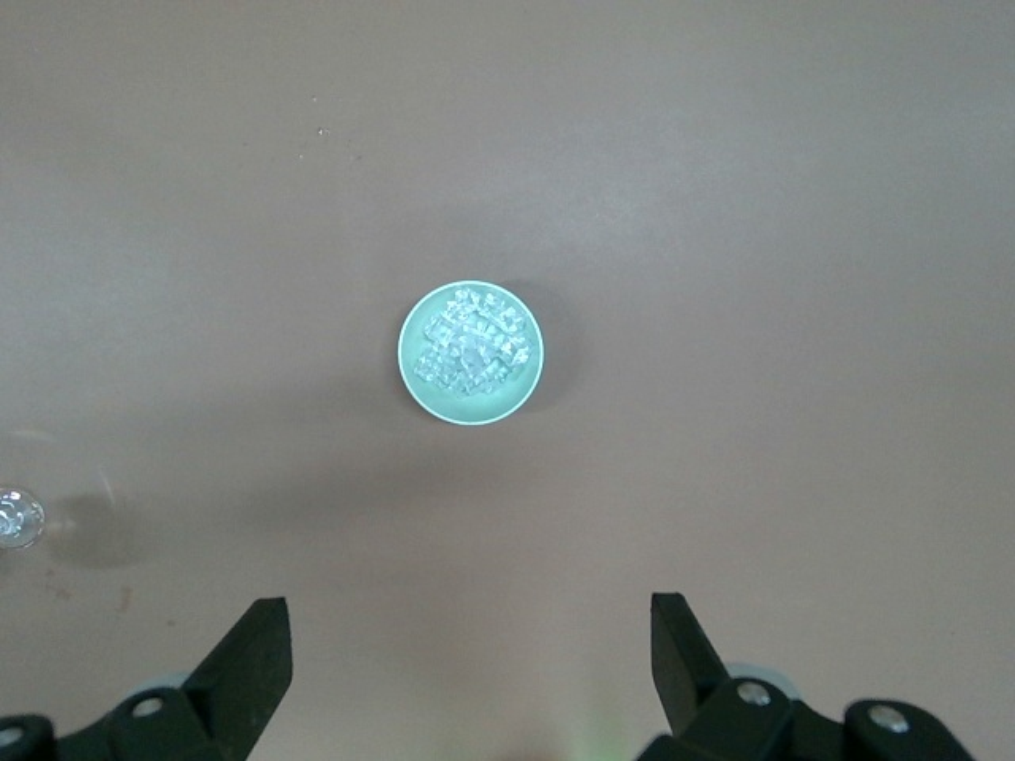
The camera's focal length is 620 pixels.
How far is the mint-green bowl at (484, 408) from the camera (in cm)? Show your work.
Physical size ≈ 13.5 cm
Opposite edges: (398, 352), (543, 352)
Apparent size = 543 − 398 = 145 px
Distance from the camera = focal length × physical size / apparent size = 620 × 13.5 / 145 = 57.7 cm
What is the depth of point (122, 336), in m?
0.615
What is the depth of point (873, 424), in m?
0.633
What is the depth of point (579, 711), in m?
0.687
